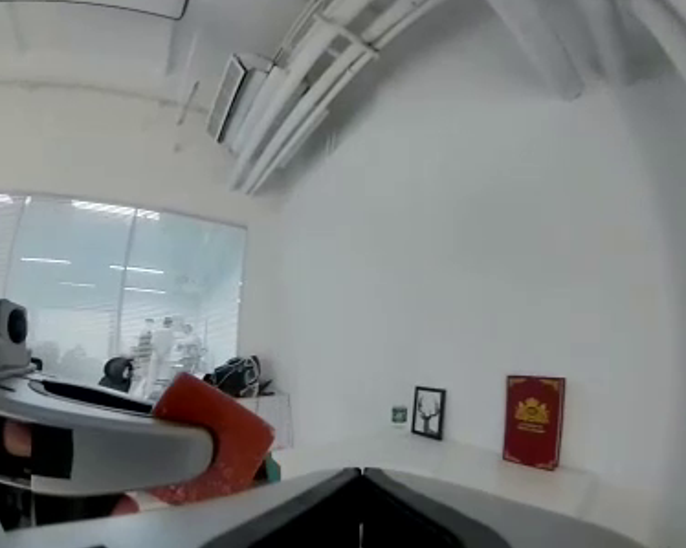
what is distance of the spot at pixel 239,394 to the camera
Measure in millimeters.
~1978 mm
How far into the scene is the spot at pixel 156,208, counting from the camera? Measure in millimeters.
~2423 mm
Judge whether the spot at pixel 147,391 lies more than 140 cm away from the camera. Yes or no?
yes
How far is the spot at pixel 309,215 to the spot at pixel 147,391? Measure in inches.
~82.5 in
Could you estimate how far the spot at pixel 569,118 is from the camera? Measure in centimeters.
~71.9 cm
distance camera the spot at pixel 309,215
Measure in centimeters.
~228.9 cm
